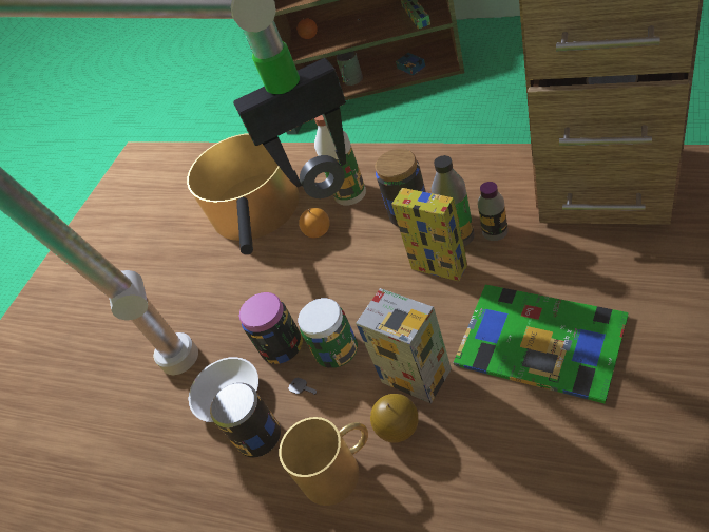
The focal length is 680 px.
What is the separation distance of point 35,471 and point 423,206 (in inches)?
30.73

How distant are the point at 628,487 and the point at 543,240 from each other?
46.1 centimetres

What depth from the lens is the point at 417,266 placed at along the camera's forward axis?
1225 mm

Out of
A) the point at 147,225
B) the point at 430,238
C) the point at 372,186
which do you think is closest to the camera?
the point at 430,238

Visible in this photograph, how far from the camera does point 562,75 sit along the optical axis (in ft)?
3.202

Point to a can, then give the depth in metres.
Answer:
(245, 419), 1.000 metres

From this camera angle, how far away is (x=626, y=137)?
979 millimetres

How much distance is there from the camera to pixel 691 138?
2.102 metres

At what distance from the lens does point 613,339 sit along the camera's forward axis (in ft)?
3.393

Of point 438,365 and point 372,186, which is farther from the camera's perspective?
point 372,186

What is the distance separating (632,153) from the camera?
1.034 metres

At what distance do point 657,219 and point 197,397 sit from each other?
835 millimetres

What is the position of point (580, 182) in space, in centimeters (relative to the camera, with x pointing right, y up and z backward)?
(37.7, 14.0, -112.3)

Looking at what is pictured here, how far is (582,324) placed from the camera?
1065 millimetres

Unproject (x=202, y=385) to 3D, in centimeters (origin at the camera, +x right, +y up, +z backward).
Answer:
(-25.8, -20.3, -117.7)

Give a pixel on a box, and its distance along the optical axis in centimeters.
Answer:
(430, 233), 112.7 centimeters

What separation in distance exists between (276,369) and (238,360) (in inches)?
2.62

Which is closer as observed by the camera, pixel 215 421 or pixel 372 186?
pixel 215 421

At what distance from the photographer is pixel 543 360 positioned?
1.043 meters

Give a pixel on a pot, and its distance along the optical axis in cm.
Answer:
[237, 177], 151.8 cm
